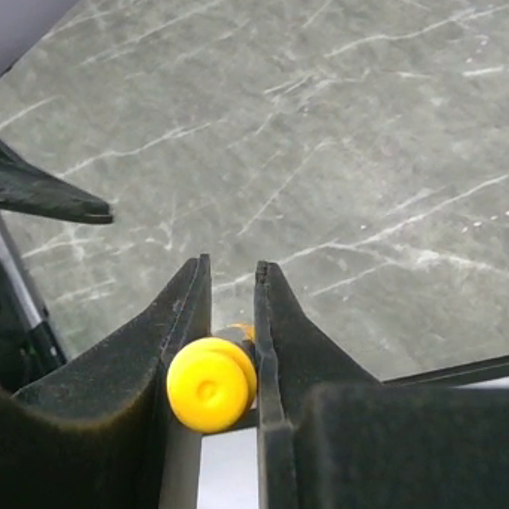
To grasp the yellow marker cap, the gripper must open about 0.011 meters.
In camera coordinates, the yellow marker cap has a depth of 0.083 meters.
